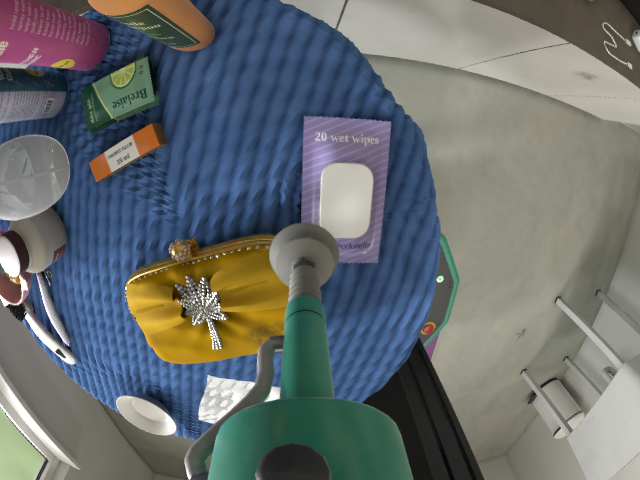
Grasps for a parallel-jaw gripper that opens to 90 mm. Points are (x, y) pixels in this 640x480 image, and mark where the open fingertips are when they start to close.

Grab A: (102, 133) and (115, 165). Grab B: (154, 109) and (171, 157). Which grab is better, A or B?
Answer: B

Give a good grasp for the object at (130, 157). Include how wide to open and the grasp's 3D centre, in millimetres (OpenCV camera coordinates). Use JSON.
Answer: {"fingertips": [[122, 131], [137, 172]], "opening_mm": 45, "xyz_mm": [-184, -85, 238]}

